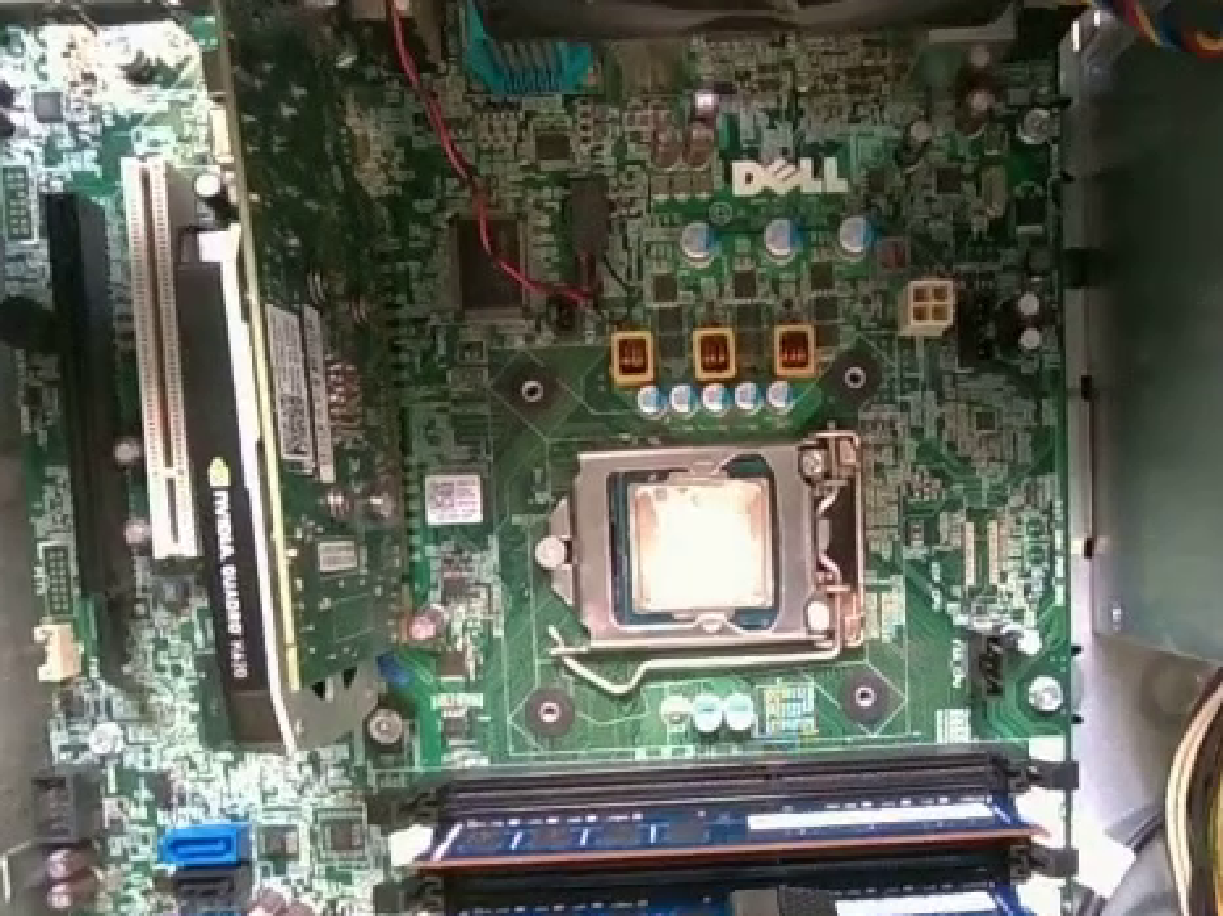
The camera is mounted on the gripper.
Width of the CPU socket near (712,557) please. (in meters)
The CPU socket near (712,557): about 0.051 m.
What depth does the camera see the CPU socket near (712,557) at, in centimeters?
24.0 cm from the camera.
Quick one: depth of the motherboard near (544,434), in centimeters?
24.2 cm or so.
